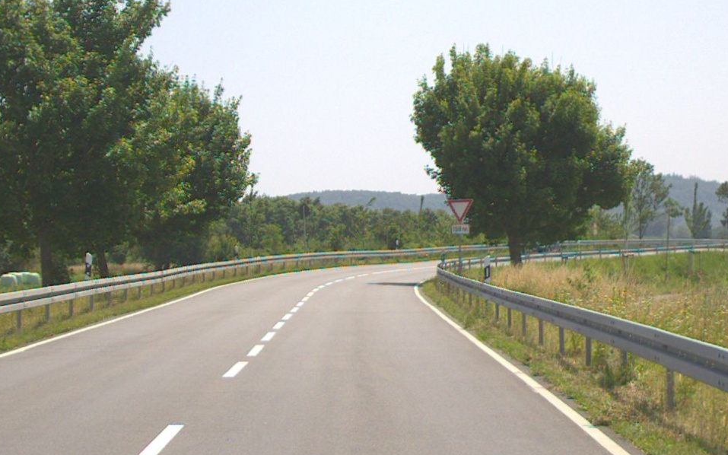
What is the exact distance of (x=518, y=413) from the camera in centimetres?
2281

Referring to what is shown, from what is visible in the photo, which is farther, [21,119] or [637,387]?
[21,119]

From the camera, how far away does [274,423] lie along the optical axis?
21.5 metres

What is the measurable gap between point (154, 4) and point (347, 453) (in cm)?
5657

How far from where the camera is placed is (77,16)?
2848 inches

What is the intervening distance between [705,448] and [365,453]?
2.42 m

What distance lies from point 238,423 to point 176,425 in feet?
1.82

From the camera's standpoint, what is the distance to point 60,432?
66.7ft

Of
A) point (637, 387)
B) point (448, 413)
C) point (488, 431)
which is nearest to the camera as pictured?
point (488, 431)

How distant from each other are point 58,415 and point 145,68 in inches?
2044

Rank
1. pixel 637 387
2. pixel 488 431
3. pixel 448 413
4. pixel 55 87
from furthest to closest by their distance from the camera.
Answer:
1. pixel 55 87
2. pixel 637 387
3. pixel 448 413
4. pixel 488 431

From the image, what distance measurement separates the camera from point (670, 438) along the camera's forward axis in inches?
764

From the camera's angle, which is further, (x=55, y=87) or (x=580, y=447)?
(x=55, y=87)

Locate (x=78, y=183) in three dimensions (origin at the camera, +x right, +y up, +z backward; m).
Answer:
(-7.92, 1.20, -72.40)

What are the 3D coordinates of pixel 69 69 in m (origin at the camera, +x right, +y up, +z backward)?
(-8.03, 4.28, -71.33)

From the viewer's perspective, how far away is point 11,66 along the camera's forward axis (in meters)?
71.6

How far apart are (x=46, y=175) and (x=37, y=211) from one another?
3.36m

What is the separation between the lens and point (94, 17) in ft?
246

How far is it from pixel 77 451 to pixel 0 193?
5353 centimetres

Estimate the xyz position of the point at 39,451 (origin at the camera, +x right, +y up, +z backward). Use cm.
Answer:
(-229, -157, -1843)

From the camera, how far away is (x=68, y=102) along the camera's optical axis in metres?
70.5

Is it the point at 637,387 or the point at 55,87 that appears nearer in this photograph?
the point at 637,387

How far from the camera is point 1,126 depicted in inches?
2838
